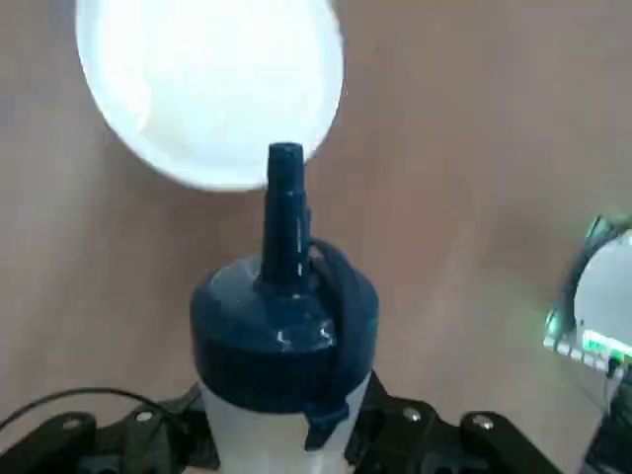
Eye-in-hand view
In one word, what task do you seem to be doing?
Pouring
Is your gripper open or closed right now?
It is closed around the bottle.
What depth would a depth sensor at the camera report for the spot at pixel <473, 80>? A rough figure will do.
0.39 metres
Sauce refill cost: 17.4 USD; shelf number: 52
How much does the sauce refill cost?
17.4 USD
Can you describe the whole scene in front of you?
I see a squeeze bottle with a dark blue nozzle cap held between black gripper fingers, above a plain brownish surface. A bright white round dish sits beyond the nozzle. At the right edge there is a device with a pale rounded part and glowing green lights.
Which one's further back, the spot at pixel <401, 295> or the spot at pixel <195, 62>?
The spot at pixel <401, 295>
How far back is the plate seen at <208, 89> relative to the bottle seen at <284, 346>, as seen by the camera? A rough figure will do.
0.20 metres
